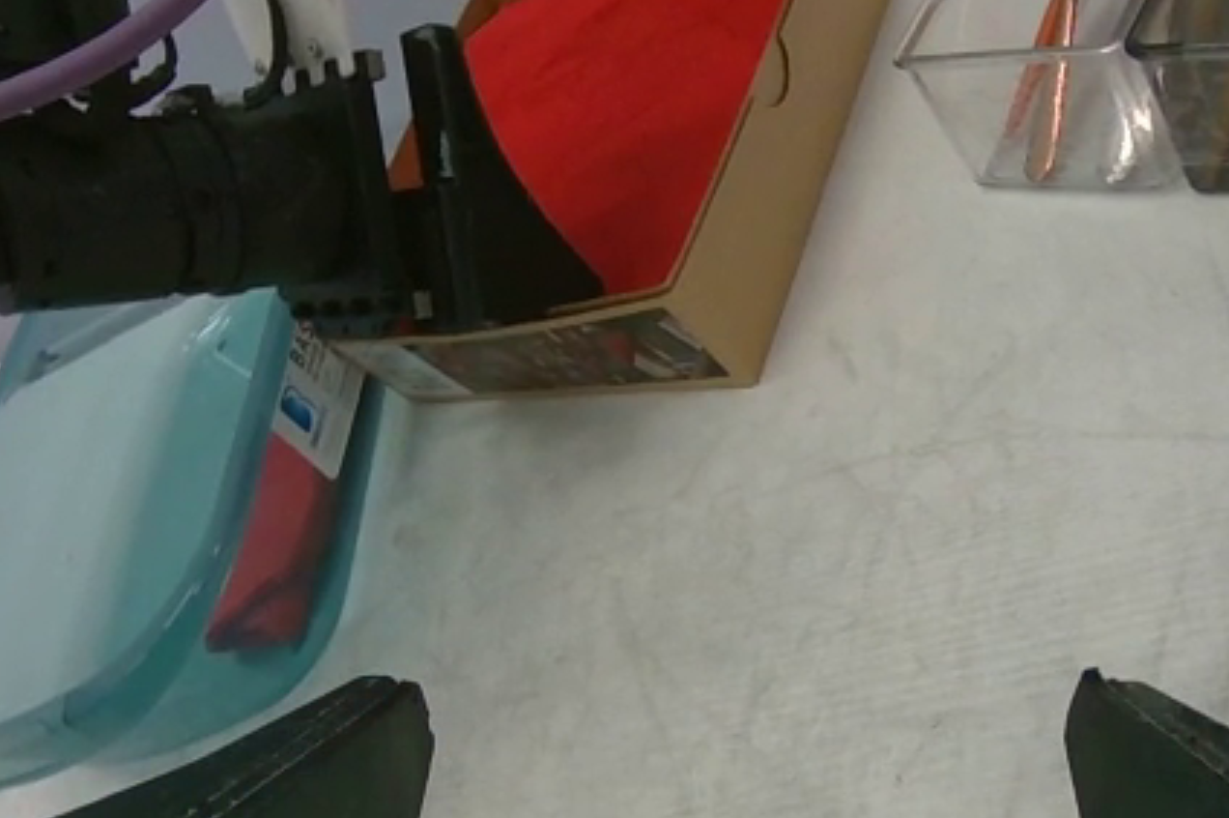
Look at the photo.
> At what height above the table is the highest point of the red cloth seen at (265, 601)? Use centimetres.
Roughly 6.1 centimetres.
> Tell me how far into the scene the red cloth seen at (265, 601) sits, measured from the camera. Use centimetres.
Roughly 47.5 centimetres.
